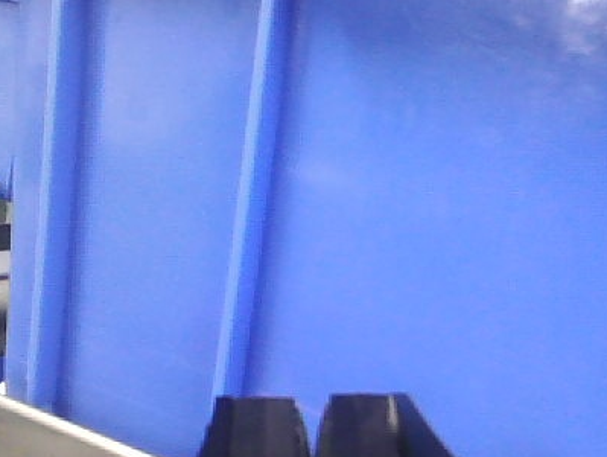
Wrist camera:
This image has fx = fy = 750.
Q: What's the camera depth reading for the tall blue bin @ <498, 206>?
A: 16.5 cm.
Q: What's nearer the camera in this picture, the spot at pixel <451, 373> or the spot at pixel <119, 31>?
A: The spot at pixel <451, 373>.
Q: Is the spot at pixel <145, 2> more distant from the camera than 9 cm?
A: Yes.
